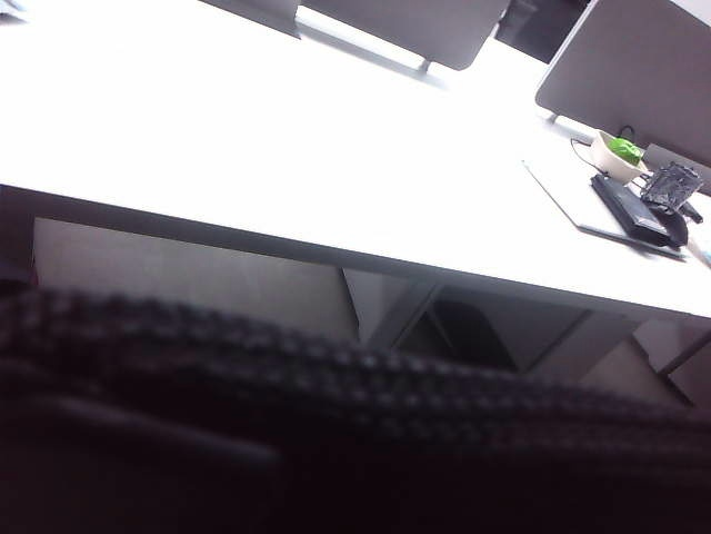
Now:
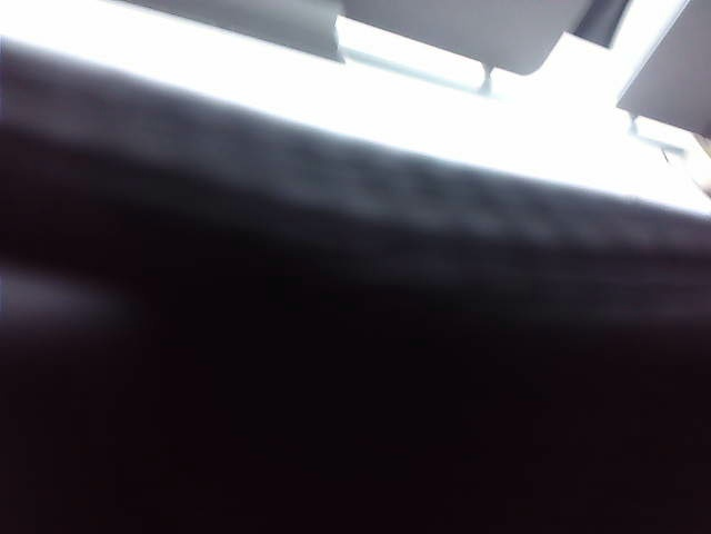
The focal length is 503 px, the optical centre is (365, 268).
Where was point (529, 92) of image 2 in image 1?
[461, 83]
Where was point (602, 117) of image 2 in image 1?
[525, 110]
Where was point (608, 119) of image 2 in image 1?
[529, 112]
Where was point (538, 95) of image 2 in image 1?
[469, 86]
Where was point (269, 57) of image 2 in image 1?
[238, 25]
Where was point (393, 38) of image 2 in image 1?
[346, 27]
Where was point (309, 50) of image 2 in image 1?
[272, 26]
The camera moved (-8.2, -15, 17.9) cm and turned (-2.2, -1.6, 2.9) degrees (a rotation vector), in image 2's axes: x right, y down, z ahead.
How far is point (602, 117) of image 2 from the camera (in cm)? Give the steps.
Same point in image 1: (525, 110)
Lens distortion: small
Corrected for the turn = (525, 110) rotated by (2.2, 1.6, -2.9) degrees = (534, 78)
Disparity in x = 534 - 602 = -68 px
Pixels from centre = 534 - 365 = 169 px
Depth = (focal length * move right - pixels from centre * move ahead) / disparity = (503 * (-8.2) - 169 * 17.9) / (-68) = (-4124.6 - 3025.1) / (-68) = -7149.7 / (-68) = 105.1 cm
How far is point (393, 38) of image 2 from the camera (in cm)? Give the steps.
Same point in image 1: (346, 27)
Lens distortion: small
Corrected for the turn = (346, 27) rotated by (2.2, 1.6, -2.9) degrees = (347, 4)
Disparity in x = 347 - 393 = -46 px
Pixels from centre = 347 - 365 = -18 px
Depth = (focal length * move right - pixels from centre * move ahead) / disparity = (503 * (-8.2) - (-18) * 17.9) / (-46) = (-4124.6 - (-322.2)) / (-46) = -3802.4 / (-46) = 82.7 cm
